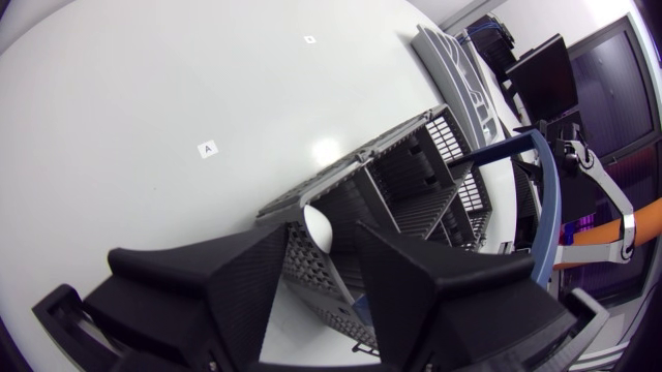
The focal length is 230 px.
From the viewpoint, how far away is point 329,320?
183 mm

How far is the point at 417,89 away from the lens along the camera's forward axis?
1.444 feet

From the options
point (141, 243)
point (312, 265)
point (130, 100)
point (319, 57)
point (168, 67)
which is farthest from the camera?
point (319, 57)

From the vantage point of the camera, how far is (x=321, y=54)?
32.8cm

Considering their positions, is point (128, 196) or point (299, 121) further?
point (299, 121)

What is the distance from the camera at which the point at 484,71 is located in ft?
3.055

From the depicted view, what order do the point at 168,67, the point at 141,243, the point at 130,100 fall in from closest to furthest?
the point at 141,243, the point at 130,100, the point at 168,67

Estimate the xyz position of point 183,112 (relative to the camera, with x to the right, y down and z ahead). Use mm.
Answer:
(-142, -58, 207)

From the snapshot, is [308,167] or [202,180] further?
[308,167]

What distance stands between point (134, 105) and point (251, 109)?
134 mm

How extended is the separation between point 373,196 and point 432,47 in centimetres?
47.7

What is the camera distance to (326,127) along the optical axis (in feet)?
0.951

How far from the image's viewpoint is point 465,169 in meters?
0.219

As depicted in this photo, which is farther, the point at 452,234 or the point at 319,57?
the point at 319,57

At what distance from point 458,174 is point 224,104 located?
10.33 inches

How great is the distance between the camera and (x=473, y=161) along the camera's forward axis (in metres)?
0.227

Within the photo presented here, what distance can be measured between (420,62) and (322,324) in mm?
569

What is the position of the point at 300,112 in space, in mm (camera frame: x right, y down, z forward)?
(-25, -69, 277)

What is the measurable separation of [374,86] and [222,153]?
268 millimetres

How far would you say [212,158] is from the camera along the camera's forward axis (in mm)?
211

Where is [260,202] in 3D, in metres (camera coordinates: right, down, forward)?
(-0.060, 0.033, 0.223)

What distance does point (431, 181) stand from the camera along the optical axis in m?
0.225

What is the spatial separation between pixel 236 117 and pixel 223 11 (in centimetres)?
18.3
